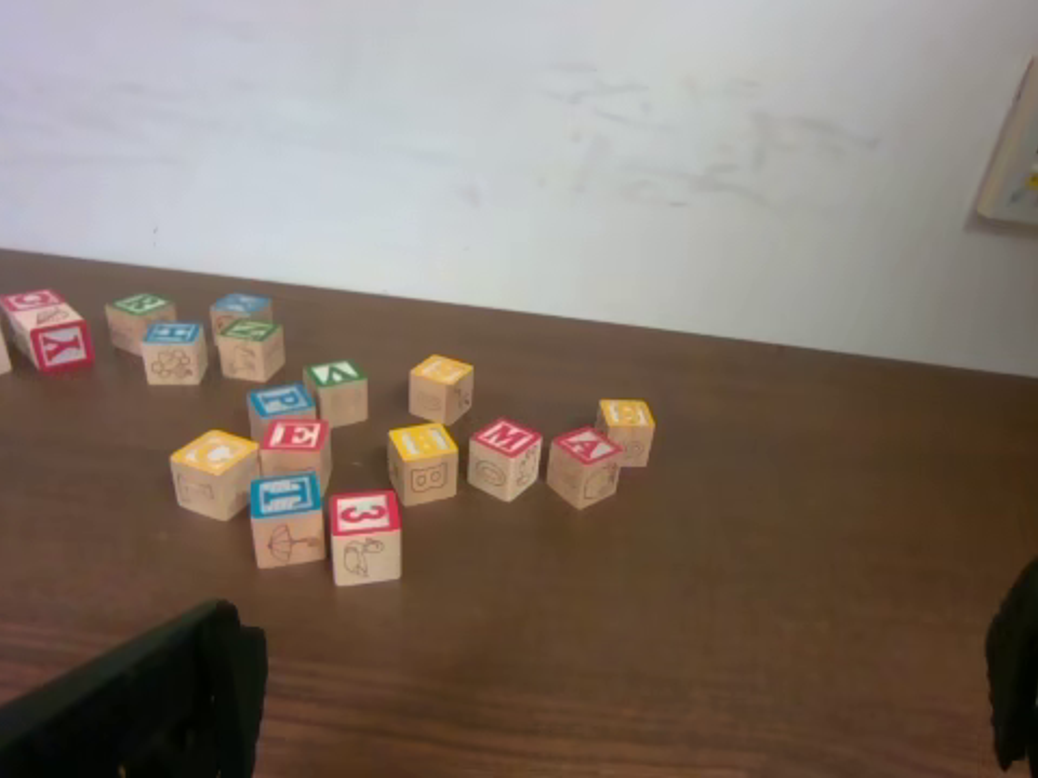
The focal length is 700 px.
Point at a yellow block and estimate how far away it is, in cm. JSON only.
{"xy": [420, 441], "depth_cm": 38.3}
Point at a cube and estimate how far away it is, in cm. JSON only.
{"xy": [507, 444], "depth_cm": 39.2}
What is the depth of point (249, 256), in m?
0.604
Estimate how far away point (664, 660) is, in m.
0.313
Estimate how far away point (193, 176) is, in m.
0.570
